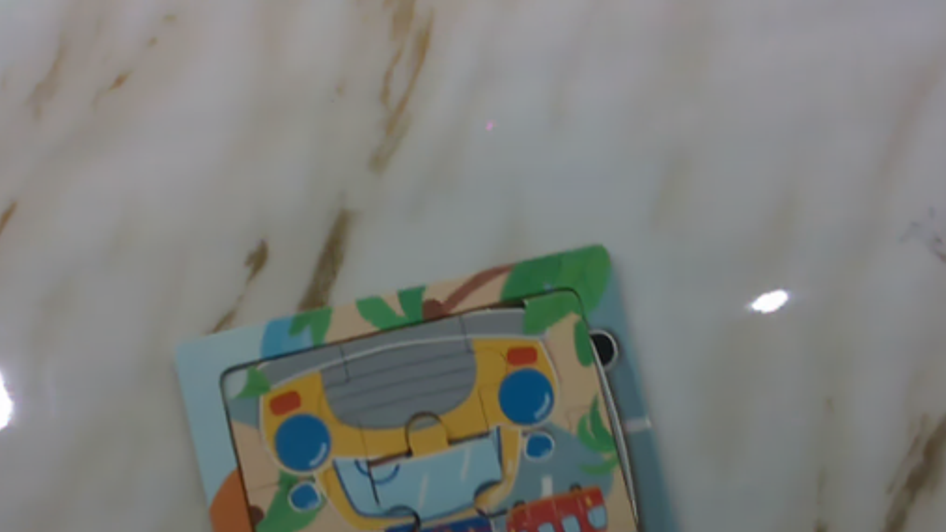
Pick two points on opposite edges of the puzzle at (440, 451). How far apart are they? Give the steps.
Actual size ≈ 14.5 cm
Endpoints: (211, 502), (643, 406)
Size in the image = √((643 − 211)² + (502 − 406)²) = 443 px
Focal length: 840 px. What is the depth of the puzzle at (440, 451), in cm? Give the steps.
Distance = focal length × actual size ÷ size in the image = 840 × 14.5 ÷ 443 = 27.5 cm
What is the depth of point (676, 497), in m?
0.28
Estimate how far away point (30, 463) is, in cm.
27.7
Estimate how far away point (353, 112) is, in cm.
28.5
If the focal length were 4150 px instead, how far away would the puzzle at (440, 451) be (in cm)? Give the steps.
Distance = focal length × actual size ÷ size in the image = 4150 × 14.5 ÷ 443 = 135.8 cm
